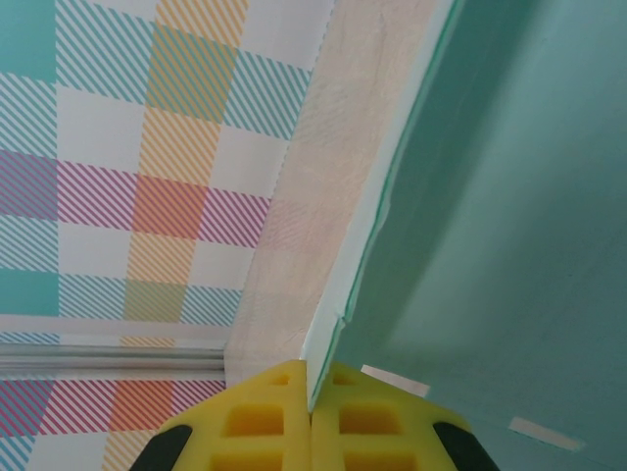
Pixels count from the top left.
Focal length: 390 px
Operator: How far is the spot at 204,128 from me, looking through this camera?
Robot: It's about 46.2 centimetres away.
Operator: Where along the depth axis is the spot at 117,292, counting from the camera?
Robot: I'd estimate 57.5 centimetres.
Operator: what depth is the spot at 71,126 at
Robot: I'd say 42.8 centimetres.
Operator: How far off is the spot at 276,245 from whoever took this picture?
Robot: Roughly 45.4 centimetres from the viewpoint.
